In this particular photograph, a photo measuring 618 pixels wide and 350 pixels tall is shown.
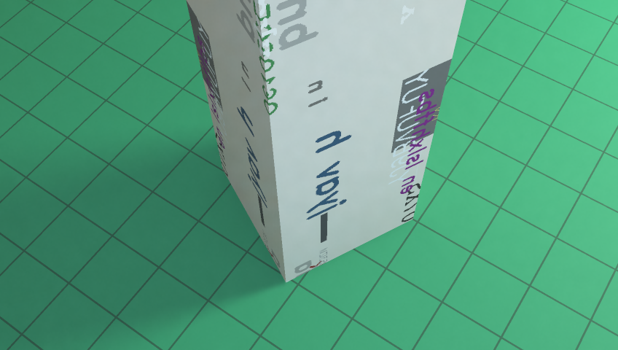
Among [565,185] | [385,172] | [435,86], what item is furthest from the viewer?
[565,185]

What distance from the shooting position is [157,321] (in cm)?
30.7

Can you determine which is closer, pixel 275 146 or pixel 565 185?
pixel 275 146

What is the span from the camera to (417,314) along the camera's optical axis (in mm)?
307

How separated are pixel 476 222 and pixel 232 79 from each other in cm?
15.2

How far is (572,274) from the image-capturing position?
317 millimetres

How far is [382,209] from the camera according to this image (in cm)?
30.5

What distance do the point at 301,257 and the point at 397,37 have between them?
4.87 inches

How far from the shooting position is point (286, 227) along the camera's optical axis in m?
0.272

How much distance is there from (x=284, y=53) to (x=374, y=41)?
3.1cm

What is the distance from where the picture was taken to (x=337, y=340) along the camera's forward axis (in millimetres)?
302

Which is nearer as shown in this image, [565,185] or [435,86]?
[435,86]

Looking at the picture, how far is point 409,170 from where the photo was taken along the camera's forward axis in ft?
0.944

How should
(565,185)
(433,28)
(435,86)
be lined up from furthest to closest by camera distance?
(565,185) > (435,86) > (433,28)

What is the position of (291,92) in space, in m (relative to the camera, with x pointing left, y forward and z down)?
(0.005, 0.205, -0.024)

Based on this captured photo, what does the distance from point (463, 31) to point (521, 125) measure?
6.8 cm

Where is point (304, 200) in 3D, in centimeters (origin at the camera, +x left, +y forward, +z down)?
(0.2, 26.2, 1.0)

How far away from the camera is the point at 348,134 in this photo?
0.787 feet

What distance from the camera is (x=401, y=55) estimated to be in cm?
21.8

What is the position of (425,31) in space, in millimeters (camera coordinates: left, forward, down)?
(-35, 214, -44)

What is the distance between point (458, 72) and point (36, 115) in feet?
0.738

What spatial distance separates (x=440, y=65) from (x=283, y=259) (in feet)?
0.357

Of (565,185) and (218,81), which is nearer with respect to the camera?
(218,81)
